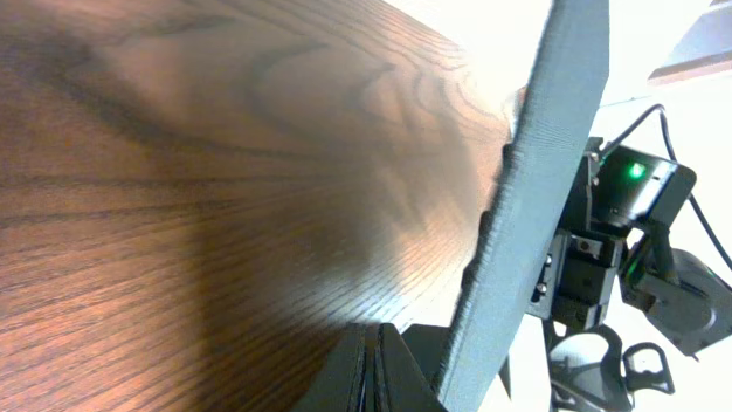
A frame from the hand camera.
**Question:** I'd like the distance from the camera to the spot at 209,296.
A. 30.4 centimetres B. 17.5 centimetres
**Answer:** B

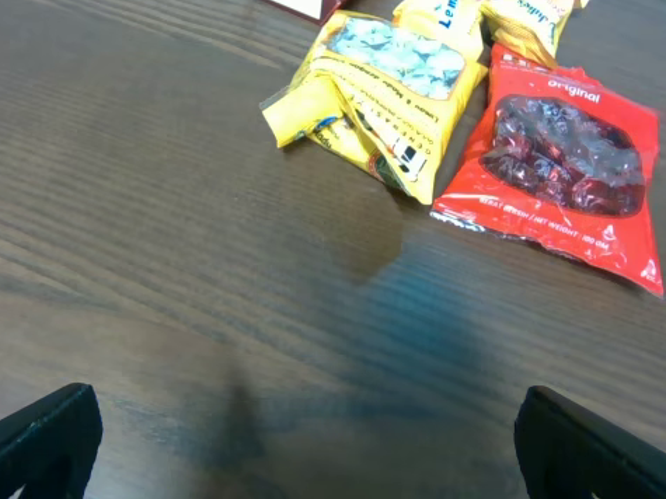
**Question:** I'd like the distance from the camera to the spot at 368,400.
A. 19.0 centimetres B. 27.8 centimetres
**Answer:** A

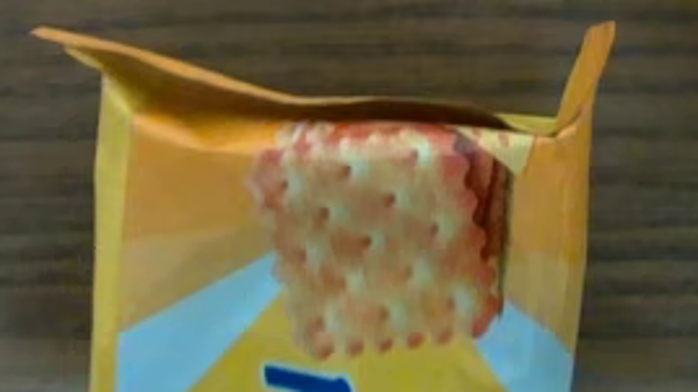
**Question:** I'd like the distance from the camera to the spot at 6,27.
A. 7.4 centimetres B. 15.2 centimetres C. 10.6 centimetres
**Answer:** C

